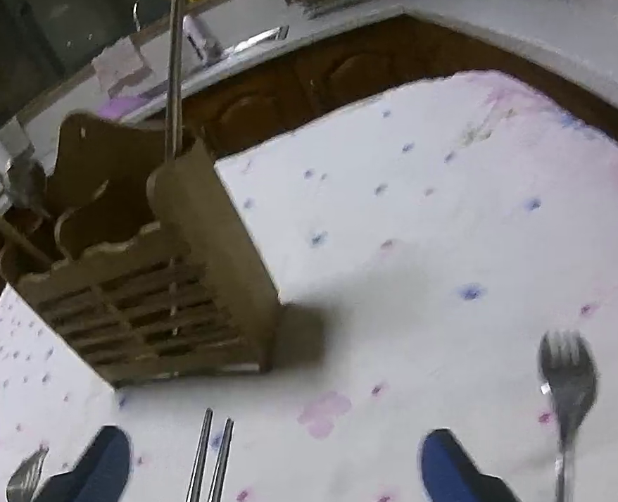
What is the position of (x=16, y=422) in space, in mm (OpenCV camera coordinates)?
(-269, 150, 310)

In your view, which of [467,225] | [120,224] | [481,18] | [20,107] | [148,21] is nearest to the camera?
[120,224]

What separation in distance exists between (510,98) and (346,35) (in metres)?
0.815

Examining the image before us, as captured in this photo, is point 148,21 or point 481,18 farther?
point 148,21

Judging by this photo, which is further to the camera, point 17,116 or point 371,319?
point 17,116

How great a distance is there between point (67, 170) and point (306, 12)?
1.440 m

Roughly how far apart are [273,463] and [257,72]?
1149 mm

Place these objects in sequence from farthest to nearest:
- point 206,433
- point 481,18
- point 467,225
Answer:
1. point 481,18
2. point 467,225
3. point 206,433

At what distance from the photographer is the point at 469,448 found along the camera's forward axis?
6.86 inches

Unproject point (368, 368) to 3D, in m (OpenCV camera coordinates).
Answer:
(0.034, 0.064, 0.234)

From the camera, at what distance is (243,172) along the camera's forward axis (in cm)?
51.3

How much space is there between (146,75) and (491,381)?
1.816 m

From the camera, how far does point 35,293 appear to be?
24.3 cm

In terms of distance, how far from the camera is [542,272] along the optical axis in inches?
9.32

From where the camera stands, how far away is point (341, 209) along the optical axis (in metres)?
0.374

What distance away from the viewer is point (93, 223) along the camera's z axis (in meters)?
0.237

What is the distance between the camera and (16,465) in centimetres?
26.5

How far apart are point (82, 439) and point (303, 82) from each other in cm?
111.7

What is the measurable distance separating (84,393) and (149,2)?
72.01 inches

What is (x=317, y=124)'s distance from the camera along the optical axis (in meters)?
0.540

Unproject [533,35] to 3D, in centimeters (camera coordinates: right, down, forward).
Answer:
(29.4, -29.0, 46.3)

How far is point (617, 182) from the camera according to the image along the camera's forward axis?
10.58 inches

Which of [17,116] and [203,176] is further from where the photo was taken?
[17,116]
